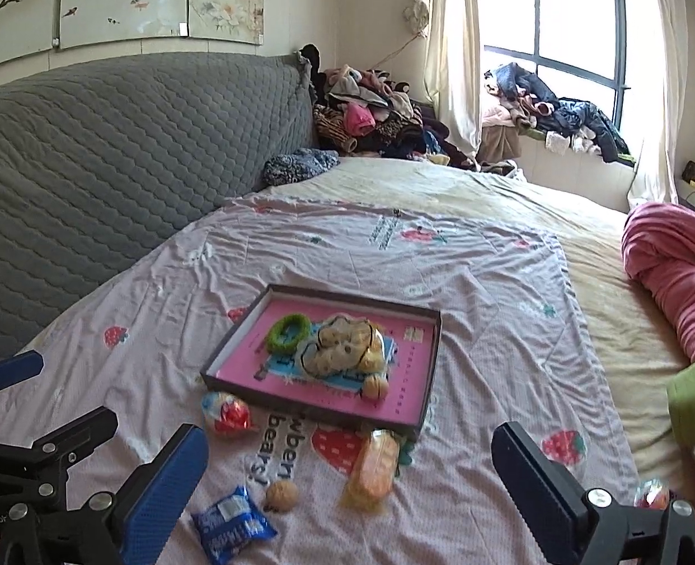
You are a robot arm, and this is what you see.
Input: which of the spot at pixel (x=366, y=403) and the orange packet at pixel (x=375, y=467) does the camera see from farther away
Reply in plain English.
Output: That would be the spot at pixel (x=366, y=403).
Input: which of the spot at pixel (x=165, y=269) and the spot at pixel (x=209, y=354) does the camera see from farther away
Reply in plain English.
Output: That would be the spot at pixel (x=165, y=269).
Input: which of the spot at pixel (x=489, y=72) and the spot at pixel (x=108, y=88) does the camera see from farther away
Reply in plain English.
Output: That would be the spot at pixel (x=489, y=72).
Input: which of the spot at pixel (x=524, y=118) and the spot at pixel (x=644, y=372) does the camera see from farther away
Reply in plain English.
Output: That would be the spot at pixel (x=524, y=118).
Input: From the orange packet at pixel (x=375, y=467), how far is the spot at pixel (x=489, y=72)? I need it in centimeters. Reply in plain English.
Output: approx 309.6 cm
Input: So how far is the spot at pixel (x=165, y=269) from the spot at pixel (x=644, y=372)? I need it in centimeters. Reply in plain English.
Output: Looks like 100.8 cm.
